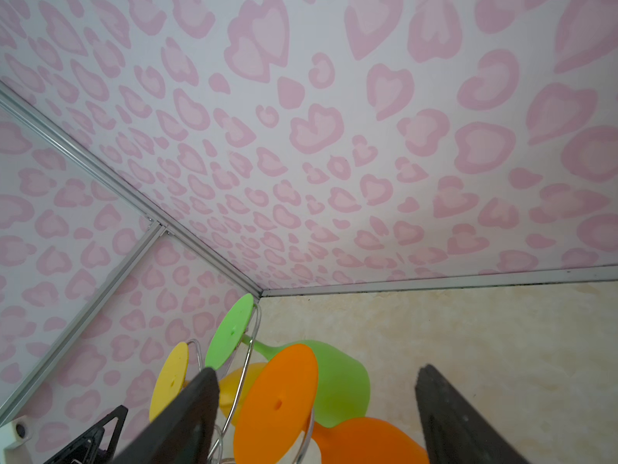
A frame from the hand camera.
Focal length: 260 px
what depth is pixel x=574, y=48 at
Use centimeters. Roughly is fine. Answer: 24
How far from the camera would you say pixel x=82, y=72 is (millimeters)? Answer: 501
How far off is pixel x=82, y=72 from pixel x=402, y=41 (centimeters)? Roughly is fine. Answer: 58
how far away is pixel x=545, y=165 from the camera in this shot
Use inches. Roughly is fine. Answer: 12
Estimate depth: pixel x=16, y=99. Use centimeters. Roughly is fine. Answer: 61
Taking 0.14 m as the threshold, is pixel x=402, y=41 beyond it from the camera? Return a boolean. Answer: true
